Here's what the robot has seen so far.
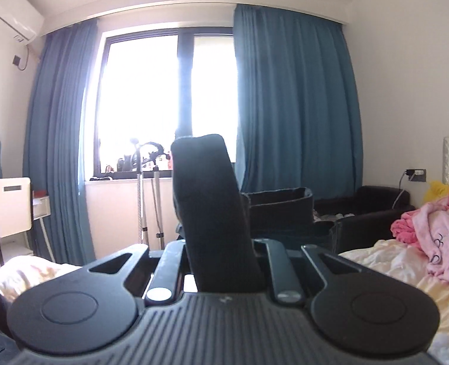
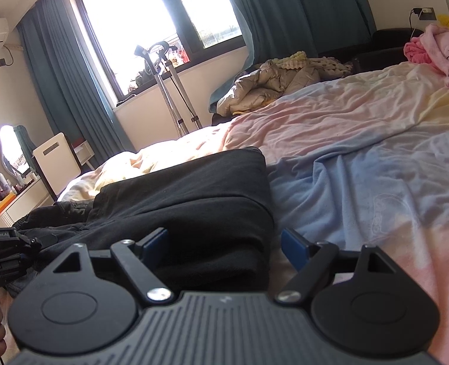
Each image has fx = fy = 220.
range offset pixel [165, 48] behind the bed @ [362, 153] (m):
0.83
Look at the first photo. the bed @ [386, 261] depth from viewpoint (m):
0.51
